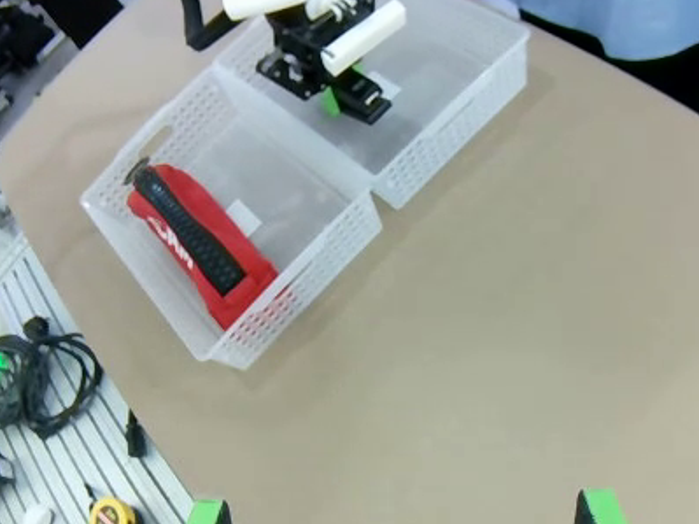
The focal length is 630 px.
Q: What is the distance between the camera and the bench located at (568, 353), in centimetres? Roughly is fine. Spell it out.
A: Fifty centimetres.
Q: What is the distance between the camera and the spot at pixel (14, 109), in centimetres? Roughly is fine. Spell it out.
A: Two hundred seventy-one centimetres.
Q: What is the distance between the camera and the spot at pixel (608, 435), in centimetres? Roughly is fine. Spell it out.
A: Forty-six centimetres.
Q: What is the distance between the camera and the spot at pixel (158, 88), in centimetres? Roughly is fine. Spell it out.
A: Eighty-four centimetres.
